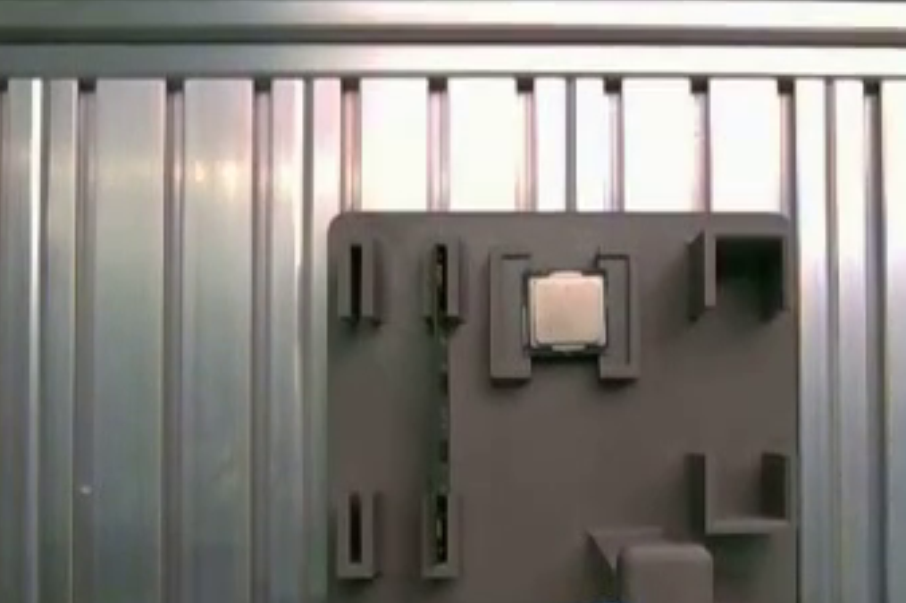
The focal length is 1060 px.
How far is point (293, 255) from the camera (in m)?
0.474
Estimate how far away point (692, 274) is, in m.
0.458
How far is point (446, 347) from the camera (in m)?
0.463
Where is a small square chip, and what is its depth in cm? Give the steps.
Pixel: (564, 312)
Edges: (564, 271), (568, 354)
Span in the image = √((568 − 564)² + (354 − 271)²) = 83 px
True span ≈ 3.6 cm
Distance = focal length × true span ÷ span in the image = 1060 × 3.6 ÷ 83 = 46.0 cm
